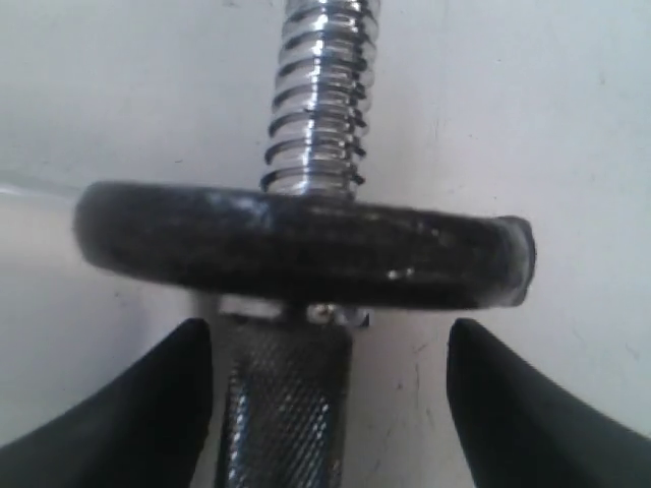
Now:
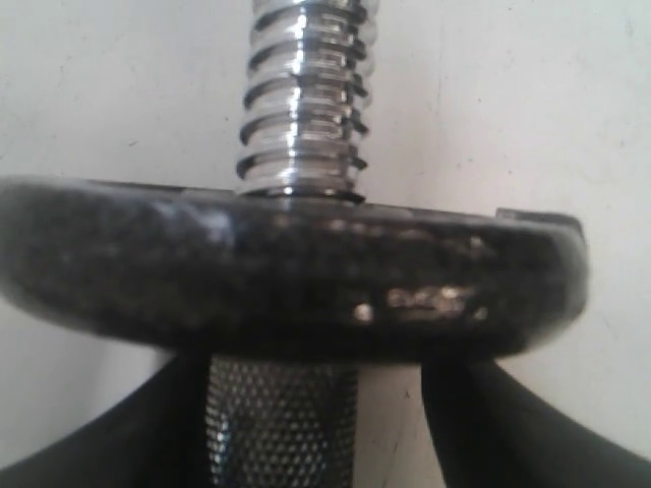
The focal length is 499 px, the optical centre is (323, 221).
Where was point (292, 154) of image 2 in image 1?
[306, 170]
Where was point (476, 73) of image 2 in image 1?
[461, 111]
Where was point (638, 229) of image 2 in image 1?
[600, 249]
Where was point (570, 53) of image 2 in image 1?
[543, 96]
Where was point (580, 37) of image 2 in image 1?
[552, 82]
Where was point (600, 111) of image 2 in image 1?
[568, 146]
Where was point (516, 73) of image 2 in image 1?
[495, 112]
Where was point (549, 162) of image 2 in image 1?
[523, 189]
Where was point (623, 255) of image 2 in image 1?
[586, 272]
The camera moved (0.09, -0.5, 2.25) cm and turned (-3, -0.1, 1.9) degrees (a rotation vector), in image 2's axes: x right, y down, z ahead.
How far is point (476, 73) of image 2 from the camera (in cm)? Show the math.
Same point in image 1: (461, 111)
Lens distortion: small
Corrected for the turn = (461, 111) rotated by (3, 0.1, -1.9) degrees = (460, 79)
Parallax in x = 460 − 476 = -16 px
Pixels from centre = 460 − 323 = 137 px
Depth = (focal length × move right − pixels from centre × move ahead) ÷ parallax = (499 × 0.09 − 137 × 2.25) ÷ (-16) = (44.91 − 308.25) ÷ (-16) = -263.34 ÷ (-16) = 16.5 cm
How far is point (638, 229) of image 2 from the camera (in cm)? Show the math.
Same point in image 1: (600, 249)
Lens distortion: small
Corrected for the turn = (600, 249) rotated by (3, 0.1, -1.9) degrees = (601, 214)
Parallax in x = 601 − 638 = -37 px
Pixels from centre = 601 − 323 = 278 px
Depth = (focal length × move right − pixels from centre × move ahead) ÷ parallax = (499 × 0.09 − 278 × 2.25) ÷ (-37) = (44.91 − 625.5) ÷ (-37) = -580.59 ÷ (-37) = 15.7 cm
